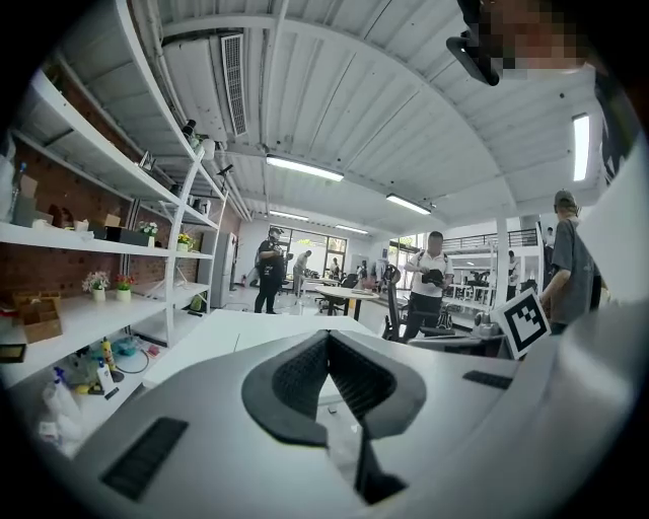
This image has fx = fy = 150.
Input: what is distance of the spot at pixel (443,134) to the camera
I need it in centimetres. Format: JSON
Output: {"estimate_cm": 132.8}
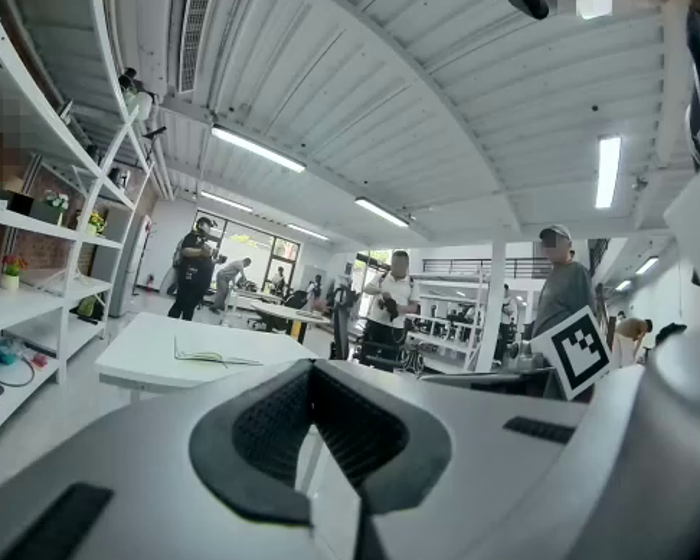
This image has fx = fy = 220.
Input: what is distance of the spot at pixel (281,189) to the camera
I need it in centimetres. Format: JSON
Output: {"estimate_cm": 380.2}
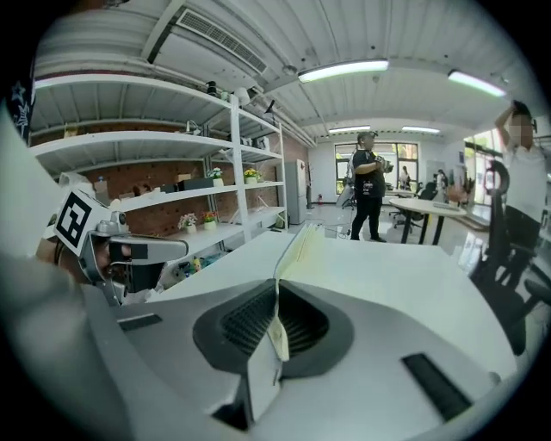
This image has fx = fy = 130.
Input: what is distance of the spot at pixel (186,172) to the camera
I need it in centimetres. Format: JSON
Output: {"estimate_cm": 130.4}
